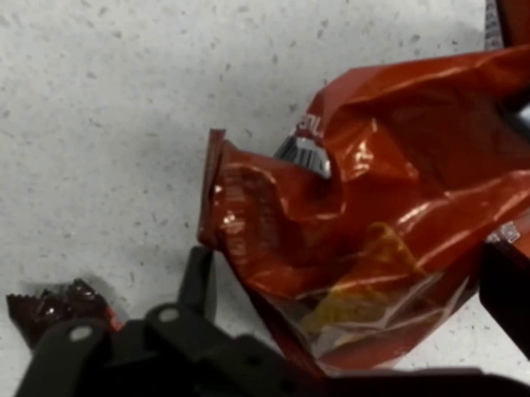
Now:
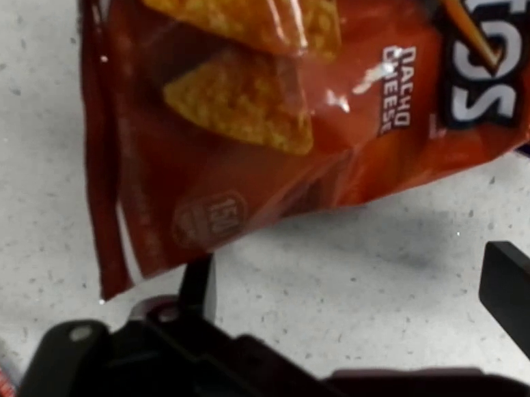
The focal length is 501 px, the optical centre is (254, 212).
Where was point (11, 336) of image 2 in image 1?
[119, 282]
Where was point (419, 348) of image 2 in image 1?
hidden
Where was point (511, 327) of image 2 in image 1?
on the gripper
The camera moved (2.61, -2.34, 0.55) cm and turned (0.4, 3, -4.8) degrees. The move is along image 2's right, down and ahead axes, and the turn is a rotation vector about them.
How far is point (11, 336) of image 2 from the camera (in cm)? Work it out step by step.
In image 1: (119, 282)
Lens distortion: small
Corrected for the turn = (119, 282) rotated by (-0.4, -3, 4.8) degrees = (85, 274)
Disparity in x = 85 − 11 = 74 px
Pixels from centre = 85 − 254 = -169 px
Depth = (focal length × move right − pixels from centre × move ahead) ÷ disparity = (501 × 2.61 − (-169) × 0.55) ÷ 74 = (1307.61 − (-92.95)) ÷ 74 = 1400.56 ÷ 74 = 18.9 cm
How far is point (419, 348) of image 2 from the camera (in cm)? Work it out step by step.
In image 1: hidden, so can't triangulate
Depth by eye ≈ 19.2 cm
